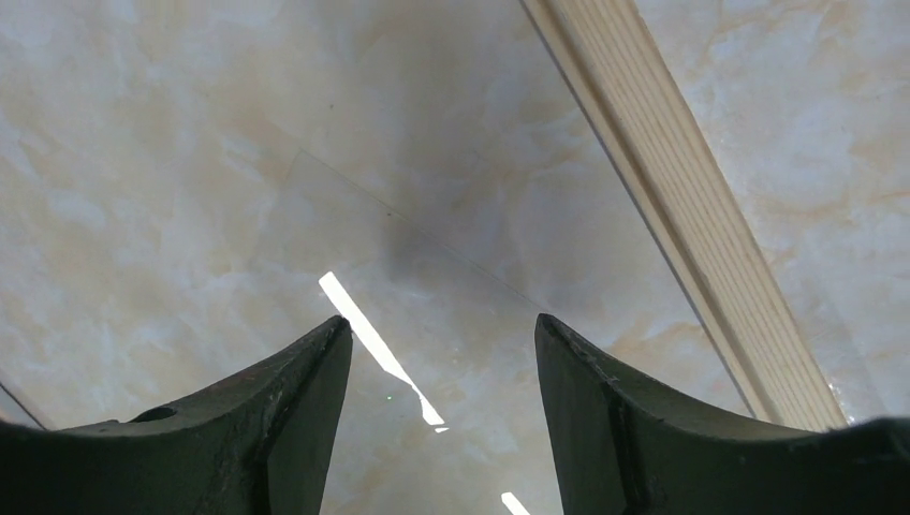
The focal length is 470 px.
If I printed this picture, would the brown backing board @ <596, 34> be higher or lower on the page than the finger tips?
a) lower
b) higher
b
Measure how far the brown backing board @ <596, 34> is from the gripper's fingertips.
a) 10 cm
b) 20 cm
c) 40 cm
a
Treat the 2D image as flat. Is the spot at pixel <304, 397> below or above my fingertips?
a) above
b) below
b
